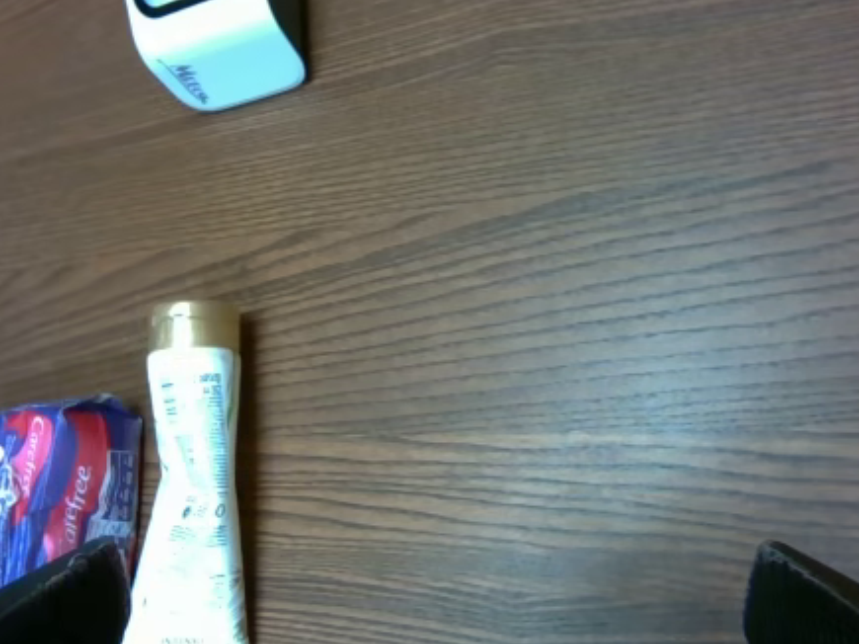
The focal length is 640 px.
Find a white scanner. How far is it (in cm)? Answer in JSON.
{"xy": [216, 36], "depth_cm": 35.3}
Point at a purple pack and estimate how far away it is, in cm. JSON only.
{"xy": [28, 469], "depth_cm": 32.9}
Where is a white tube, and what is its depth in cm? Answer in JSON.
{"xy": [186, 643], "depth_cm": 30.9}
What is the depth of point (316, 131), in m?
0.385
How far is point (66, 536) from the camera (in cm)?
32.5
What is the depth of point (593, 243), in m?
0.315
